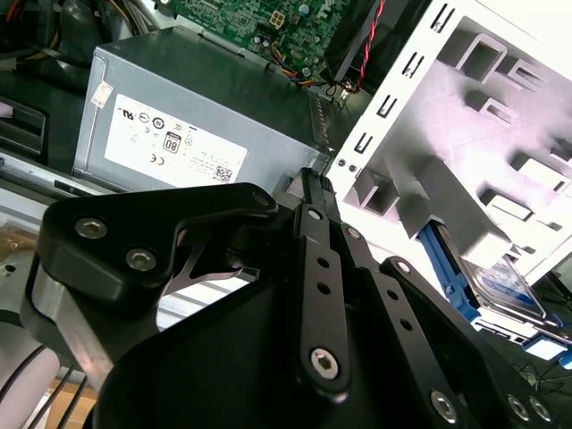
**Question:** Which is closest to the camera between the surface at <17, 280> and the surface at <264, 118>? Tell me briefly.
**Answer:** Looks like the surface at <264, 118>.

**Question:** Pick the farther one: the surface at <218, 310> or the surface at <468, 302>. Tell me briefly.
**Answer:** It's the surface at <468, 302>.

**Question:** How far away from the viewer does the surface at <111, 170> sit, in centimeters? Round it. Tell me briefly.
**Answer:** 22 centimeters.

